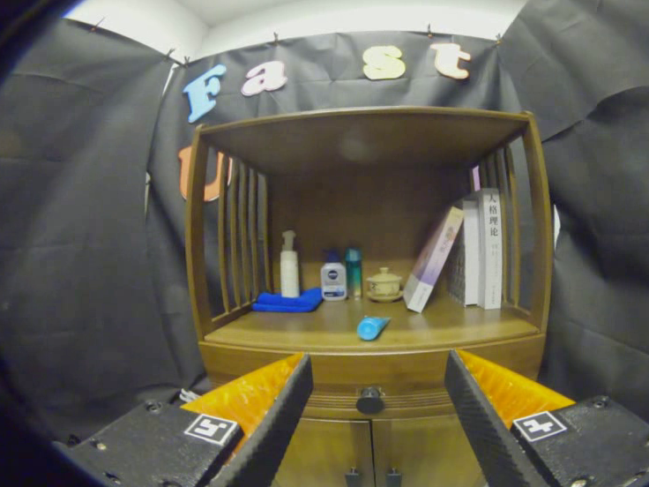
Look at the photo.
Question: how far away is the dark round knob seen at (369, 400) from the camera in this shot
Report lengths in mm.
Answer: Close to 321 millimeters.

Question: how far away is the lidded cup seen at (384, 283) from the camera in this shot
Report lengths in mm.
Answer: Close to 608 millimeters.

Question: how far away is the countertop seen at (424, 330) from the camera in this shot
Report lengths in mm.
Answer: Close to 407 millimeters.

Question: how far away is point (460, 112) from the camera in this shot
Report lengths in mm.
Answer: Close to 339 millimeters.

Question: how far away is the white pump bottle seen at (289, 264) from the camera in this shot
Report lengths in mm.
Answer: Close to 687 millimeters.

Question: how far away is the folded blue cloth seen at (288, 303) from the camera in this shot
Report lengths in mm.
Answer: Close to 584 millimeters.

